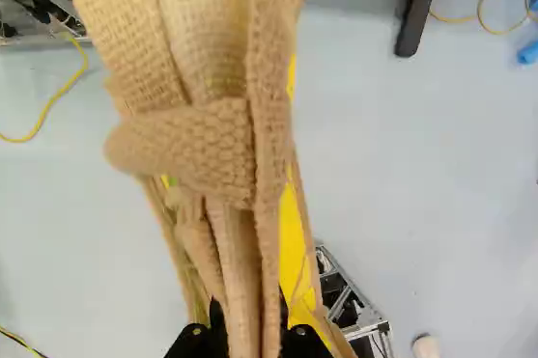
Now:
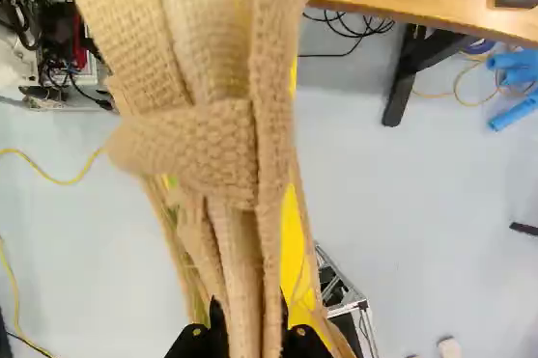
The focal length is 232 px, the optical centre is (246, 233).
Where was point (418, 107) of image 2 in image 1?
[436, 34]
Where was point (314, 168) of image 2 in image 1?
[313, 112]
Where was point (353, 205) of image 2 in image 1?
[360, 158]
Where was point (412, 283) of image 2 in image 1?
[427, 251]
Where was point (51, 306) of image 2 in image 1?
[18, 287]
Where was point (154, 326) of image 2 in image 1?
[134, 307]
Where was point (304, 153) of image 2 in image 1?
[301, 94]
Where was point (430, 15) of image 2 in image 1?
out of view
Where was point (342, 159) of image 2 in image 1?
[346, 101]
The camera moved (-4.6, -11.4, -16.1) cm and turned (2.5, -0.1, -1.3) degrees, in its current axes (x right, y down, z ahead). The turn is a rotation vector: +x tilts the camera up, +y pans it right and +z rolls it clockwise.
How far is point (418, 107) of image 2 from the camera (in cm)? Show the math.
Same point in image 1: (436, 34)
Lens distortion: too large to triangulate
Depth by eye ≈ 96.8 cm
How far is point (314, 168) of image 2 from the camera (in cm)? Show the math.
Same point in image 1: (313, 112)
Lens distortion: small
Corrected for the turn = (313, 112) rotated by (-2.5, 0.1, 1.3) degrees = (315, 126)
Parallax in y = 126 - 168 = -42 px
Pixels from centre = 126 - 233 = -107 px
Depth = (focal length · move down - pixels from centre · move ahead) / parallax = (232 · (-11.4) - (-107) · (-16.1)) / (-42) = (-2644.8 - 1722.7) / (-42) = -4367.5 / (-42) = 104.0 cm
